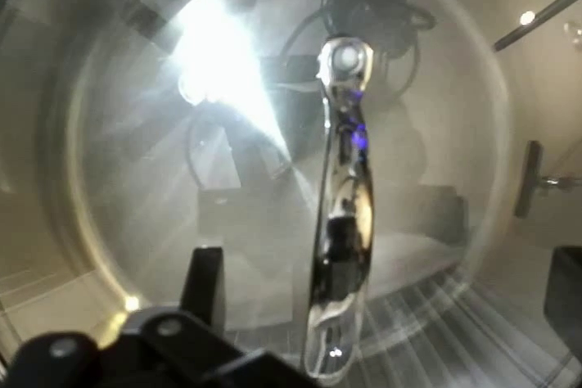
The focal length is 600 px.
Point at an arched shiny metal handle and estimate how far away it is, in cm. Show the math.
Pixel: (346, 204)
Opposite edges: (317, 209), (374, 212)
Size in the image = sqrt((374 - 317)**2 + (212 - 209)**2) = 57 px
Actual size ~ 1.5 cm
Depth = focal length * actual size / size in the image = 600 * 1.5 / 57 = 15.8 cm
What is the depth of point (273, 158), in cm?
31.6
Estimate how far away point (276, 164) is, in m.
0.317
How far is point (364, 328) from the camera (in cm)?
33.6
